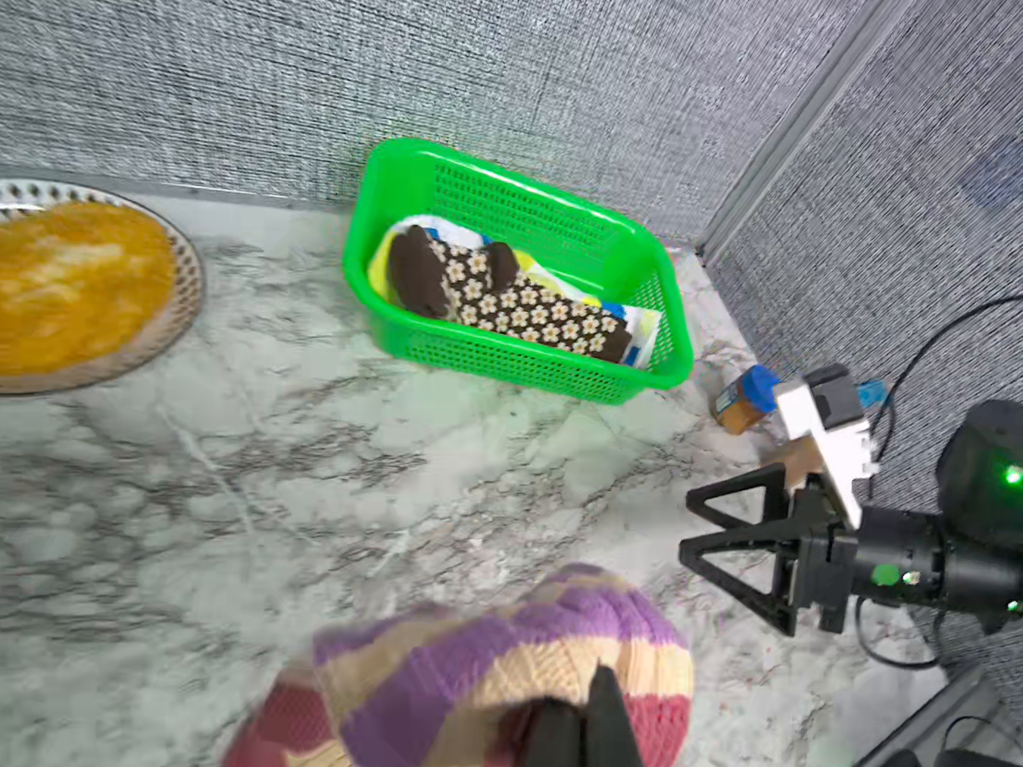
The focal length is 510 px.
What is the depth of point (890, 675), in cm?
58.6
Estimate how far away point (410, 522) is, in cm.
43.8
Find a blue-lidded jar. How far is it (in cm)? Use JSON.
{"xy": [744, 403], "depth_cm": 64.4}
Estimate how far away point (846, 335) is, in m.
0.76
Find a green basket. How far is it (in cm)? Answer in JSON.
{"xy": [421, 179], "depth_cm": 59.5}
